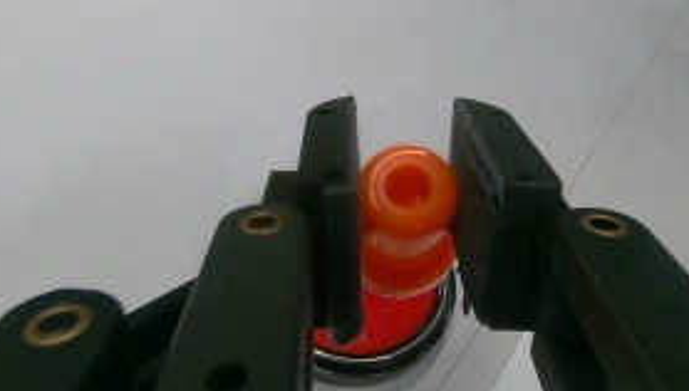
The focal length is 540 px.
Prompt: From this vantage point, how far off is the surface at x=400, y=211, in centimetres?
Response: 9.9 cm

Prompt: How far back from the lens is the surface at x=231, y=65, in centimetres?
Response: 25.0 cm

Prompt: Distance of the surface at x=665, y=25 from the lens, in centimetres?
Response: 30.4 cm

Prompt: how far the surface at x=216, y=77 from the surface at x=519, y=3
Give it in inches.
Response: 7.0 in

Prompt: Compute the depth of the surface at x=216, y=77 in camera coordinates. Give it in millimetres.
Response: 244 mm

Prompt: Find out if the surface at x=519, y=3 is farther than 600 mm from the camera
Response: no

